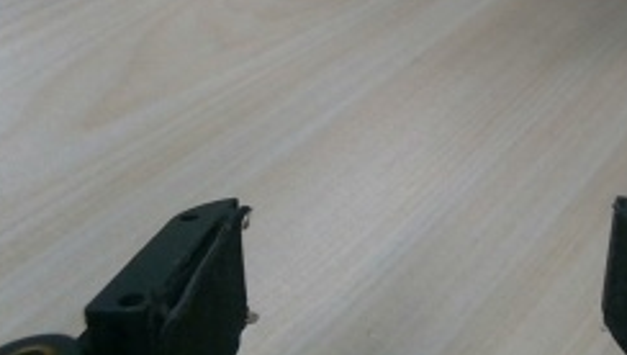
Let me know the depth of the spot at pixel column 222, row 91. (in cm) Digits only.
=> 20.5
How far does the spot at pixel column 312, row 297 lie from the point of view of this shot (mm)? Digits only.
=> 162
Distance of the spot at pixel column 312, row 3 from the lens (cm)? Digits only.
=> 23.4
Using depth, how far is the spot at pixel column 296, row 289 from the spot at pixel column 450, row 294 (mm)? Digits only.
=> 46
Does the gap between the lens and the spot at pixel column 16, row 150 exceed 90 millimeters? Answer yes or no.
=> Yes.
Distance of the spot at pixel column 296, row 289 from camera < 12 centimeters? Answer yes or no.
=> No.
